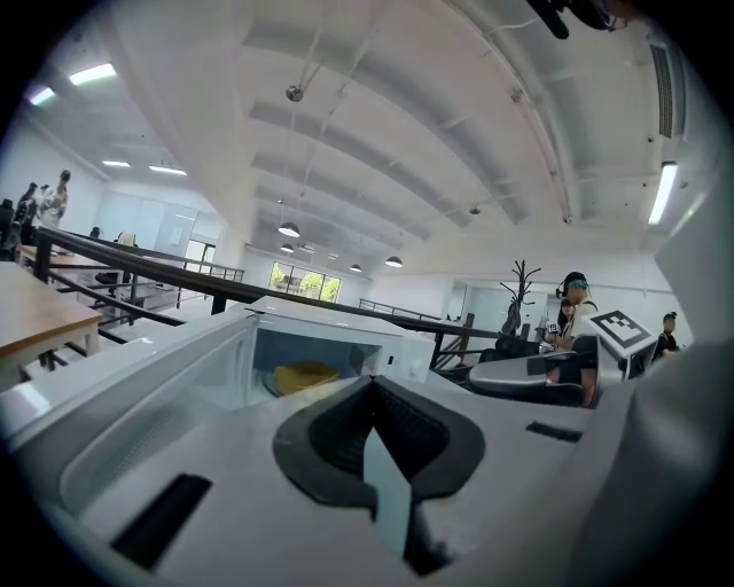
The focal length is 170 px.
Ranking pixel (x=375, y=163) and pixel (x=314, y=291) by depth, the farther comes out as pixel (x=314, y=291).
Ranking pixel (x=373, y=258) and pixel (x=266, y=189) by depth, the farther comes out as pixel (x=373, y=258).
Ranking pixel (x=475, y=173) and pixel (x=403, y=241) by depth, the farther comes out as pixel (x=403, y=241).
Along the camera's viewing axis, pixel (x=457, y=216) is 4.23m out.
distance from pixel (x=314, y=291) to pixel (x=266, y=189) is roughly 3.62m
